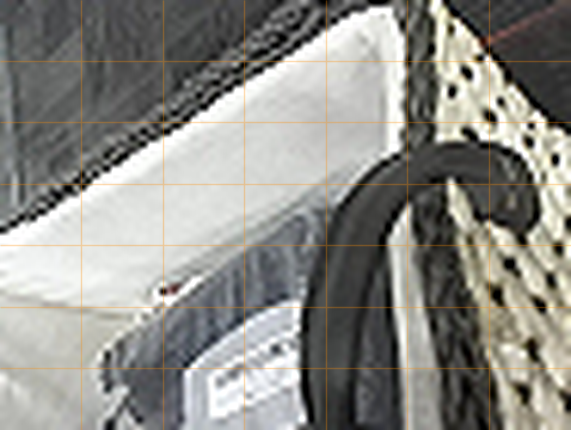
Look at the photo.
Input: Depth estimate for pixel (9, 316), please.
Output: 36.6 centimeters
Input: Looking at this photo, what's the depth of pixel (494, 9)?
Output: 75.0 centimeters
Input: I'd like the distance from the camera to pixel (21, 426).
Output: 34.6 centimeters
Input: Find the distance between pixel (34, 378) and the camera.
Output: 36.1 centimeters
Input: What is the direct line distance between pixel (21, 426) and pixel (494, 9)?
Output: 74.5 centimeters
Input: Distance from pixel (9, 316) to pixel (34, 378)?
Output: 4.6 centimeters
